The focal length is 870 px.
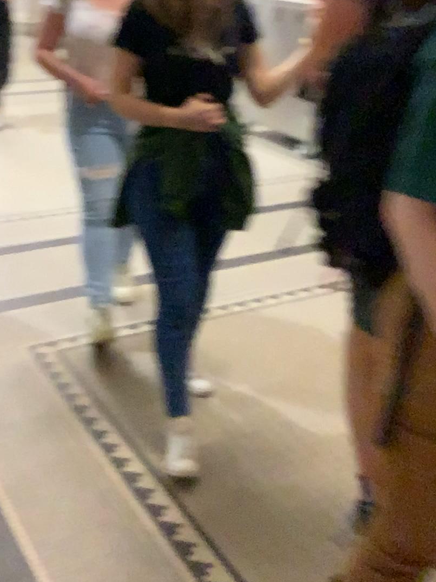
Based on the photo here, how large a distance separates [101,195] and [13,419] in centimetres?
86

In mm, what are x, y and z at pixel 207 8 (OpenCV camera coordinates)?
(-27, -741, 2245)

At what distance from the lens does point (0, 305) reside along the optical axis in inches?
137

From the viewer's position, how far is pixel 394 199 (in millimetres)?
1225

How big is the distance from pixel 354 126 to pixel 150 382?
68.7 inches

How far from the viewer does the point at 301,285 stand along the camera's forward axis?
12.2ft

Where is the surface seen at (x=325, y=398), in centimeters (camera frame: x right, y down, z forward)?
(35, 34, 287)

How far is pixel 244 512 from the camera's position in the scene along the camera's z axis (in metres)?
2.33

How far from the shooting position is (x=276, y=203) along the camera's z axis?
4.82 m

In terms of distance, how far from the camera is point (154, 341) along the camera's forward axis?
2.53 meters

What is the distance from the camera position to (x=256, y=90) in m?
2.37

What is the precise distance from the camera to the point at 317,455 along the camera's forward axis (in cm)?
257

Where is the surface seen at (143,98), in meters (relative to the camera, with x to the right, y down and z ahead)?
(-0.21, -0.52, 2.35)

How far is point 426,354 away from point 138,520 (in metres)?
1.23

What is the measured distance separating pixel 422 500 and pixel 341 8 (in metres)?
0.91

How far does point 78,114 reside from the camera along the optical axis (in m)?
3.18
